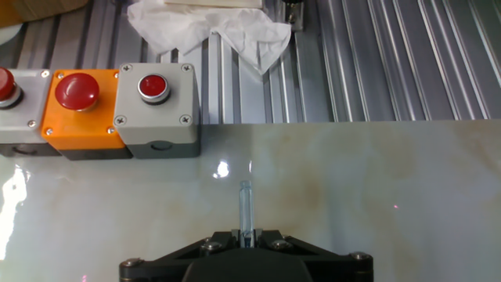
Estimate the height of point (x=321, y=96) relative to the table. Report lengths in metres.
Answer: 0.000 meters
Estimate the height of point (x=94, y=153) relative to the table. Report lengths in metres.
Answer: 0.020 meters
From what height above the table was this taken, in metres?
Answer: 0.386 meters
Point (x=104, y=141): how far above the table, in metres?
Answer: 0.050 meters
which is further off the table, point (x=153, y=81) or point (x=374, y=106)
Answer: Point (x=153, y=81)
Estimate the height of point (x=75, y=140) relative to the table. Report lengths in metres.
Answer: 0.056 meters
